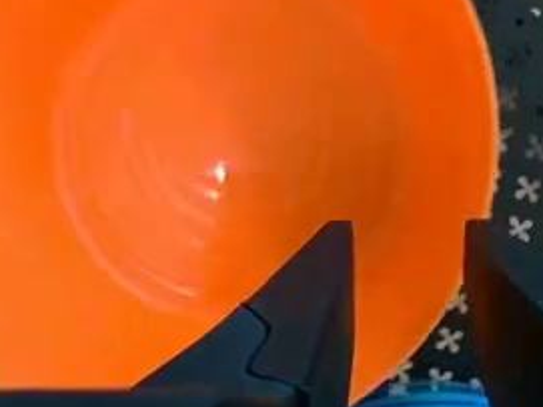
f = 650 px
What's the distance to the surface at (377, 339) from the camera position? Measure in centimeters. About 12.8cm
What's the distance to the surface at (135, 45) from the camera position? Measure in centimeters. About 16.1cm
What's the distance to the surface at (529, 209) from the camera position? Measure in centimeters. About 16.9cm
